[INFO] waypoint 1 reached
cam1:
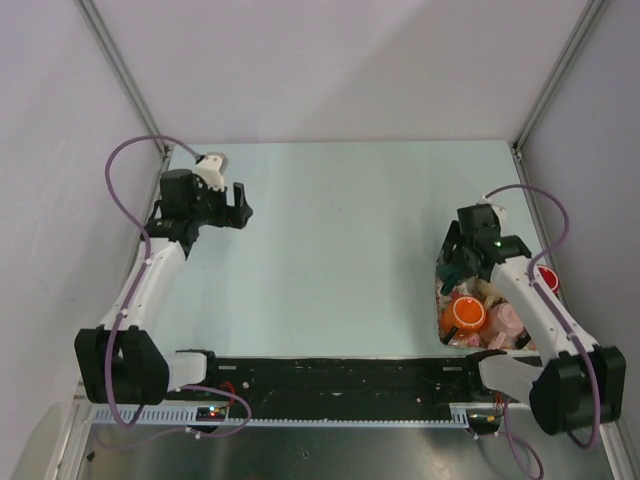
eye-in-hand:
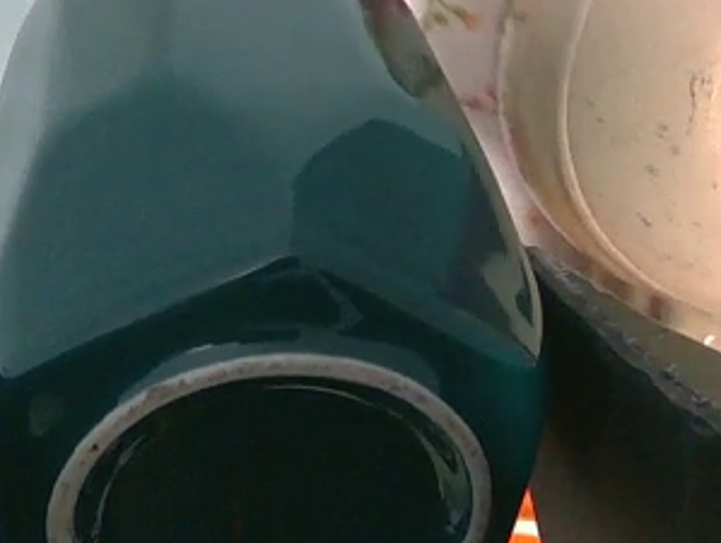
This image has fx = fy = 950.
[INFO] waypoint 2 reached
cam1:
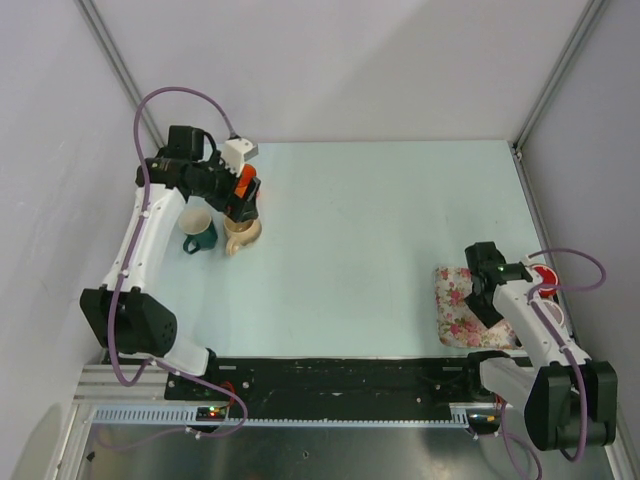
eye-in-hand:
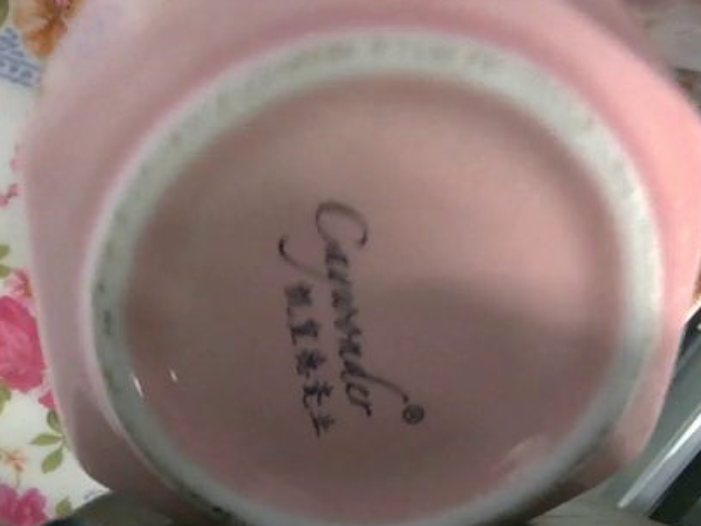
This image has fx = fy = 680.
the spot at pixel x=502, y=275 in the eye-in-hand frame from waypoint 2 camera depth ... 7.3 cm
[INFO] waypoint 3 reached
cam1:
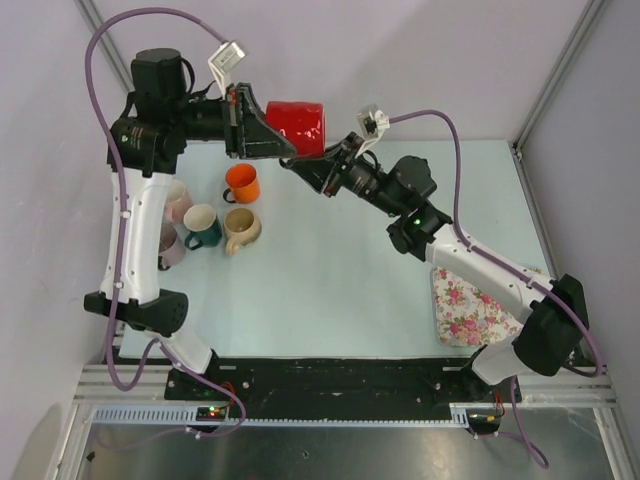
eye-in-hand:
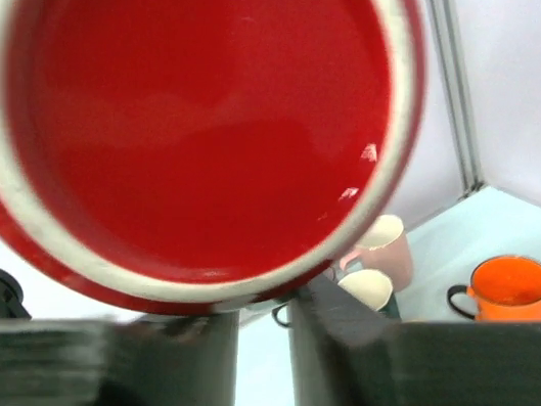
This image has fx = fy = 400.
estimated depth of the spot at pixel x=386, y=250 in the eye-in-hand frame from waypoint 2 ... 7.1 cm
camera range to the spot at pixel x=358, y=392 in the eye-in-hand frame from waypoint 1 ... 9.7 cm
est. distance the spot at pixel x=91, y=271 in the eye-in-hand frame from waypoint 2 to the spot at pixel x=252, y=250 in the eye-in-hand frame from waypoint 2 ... 1.7 cm
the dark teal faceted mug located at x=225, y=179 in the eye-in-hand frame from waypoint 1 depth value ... 9.6 cm
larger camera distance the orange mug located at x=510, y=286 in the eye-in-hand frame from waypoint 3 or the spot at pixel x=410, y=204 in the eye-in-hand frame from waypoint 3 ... the spot at pixel x=410, y=204 in the eye-in-hand frame from waypoint 3
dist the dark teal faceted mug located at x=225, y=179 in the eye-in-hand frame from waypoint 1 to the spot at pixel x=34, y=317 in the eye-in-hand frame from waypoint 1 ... 2.3 cm
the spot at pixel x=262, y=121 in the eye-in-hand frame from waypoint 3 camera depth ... 7.9 cm
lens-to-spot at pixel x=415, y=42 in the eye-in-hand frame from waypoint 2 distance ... 6.5 cm
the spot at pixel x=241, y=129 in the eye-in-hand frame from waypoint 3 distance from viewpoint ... 7.9 cm
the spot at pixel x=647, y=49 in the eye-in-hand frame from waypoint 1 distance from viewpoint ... 16.0 cm
